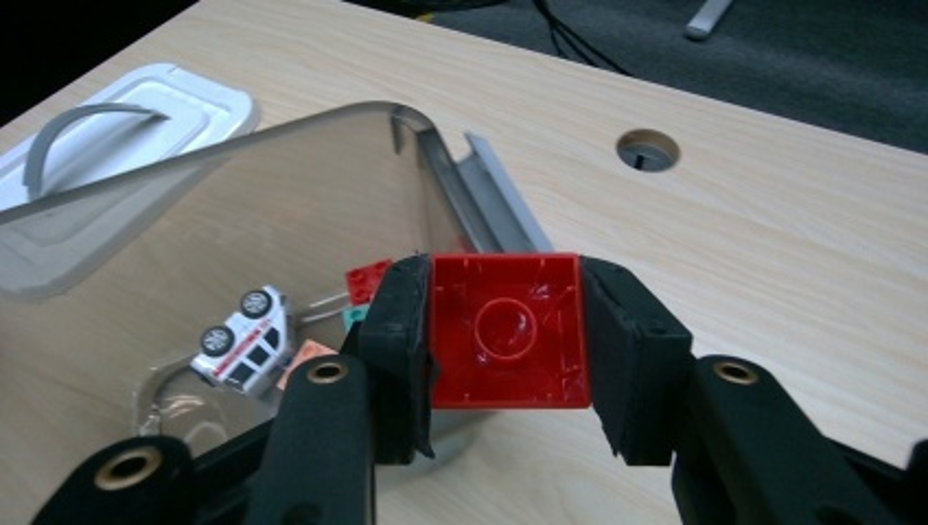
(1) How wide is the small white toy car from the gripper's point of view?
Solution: Roughly 2.2 inches.
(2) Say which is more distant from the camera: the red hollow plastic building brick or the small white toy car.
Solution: The small white toy car.
